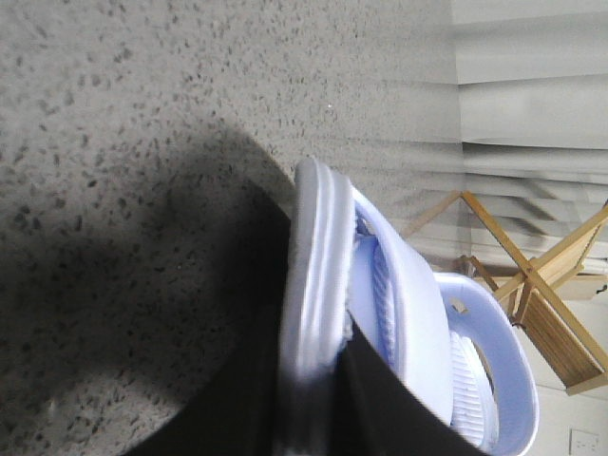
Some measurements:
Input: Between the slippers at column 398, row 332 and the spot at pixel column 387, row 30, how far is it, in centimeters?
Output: About 24.8 centimeters apart.
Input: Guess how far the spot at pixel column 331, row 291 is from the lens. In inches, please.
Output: Looks like 3.7 inches.
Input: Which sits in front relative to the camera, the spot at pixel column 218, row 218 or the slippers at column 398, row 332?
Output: Looks like the slippers at column 398, row 332.
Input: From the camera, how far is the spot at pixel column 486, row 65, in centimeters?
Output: Close to 65.9 centimeters.
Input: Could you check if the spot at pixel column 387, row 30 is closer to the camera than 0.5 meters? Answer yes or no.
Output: Yes.
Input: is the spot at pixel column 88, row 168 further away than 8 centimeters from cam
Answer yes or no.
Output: Yes.
